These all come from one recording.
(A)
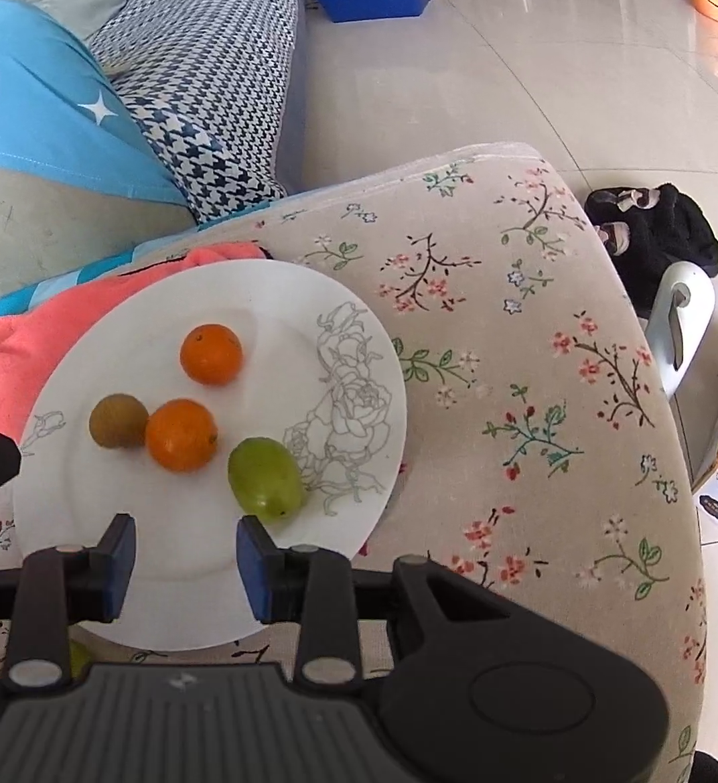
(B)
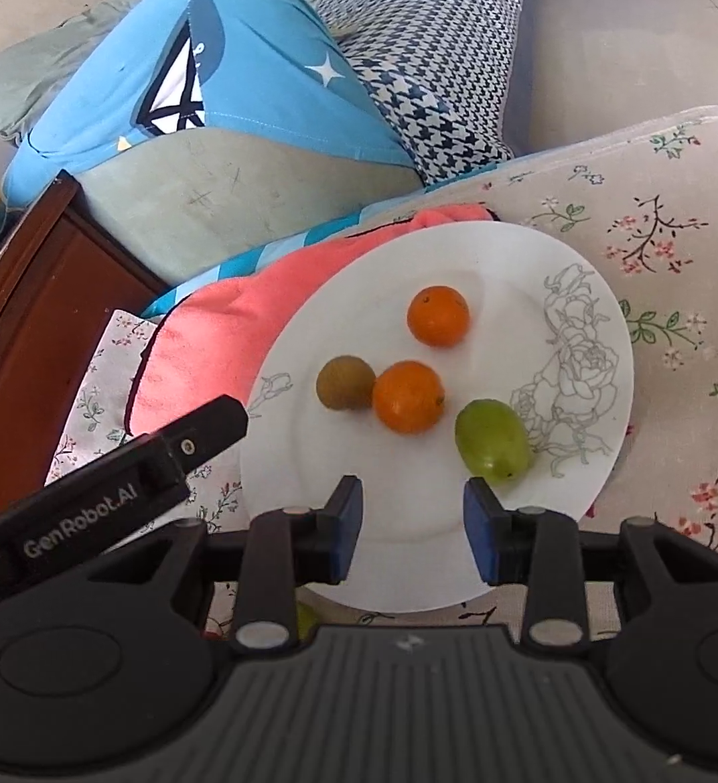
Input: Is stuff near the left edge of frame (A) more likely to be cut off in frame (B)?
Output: No
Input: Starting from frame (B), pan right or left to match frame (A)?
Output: Right
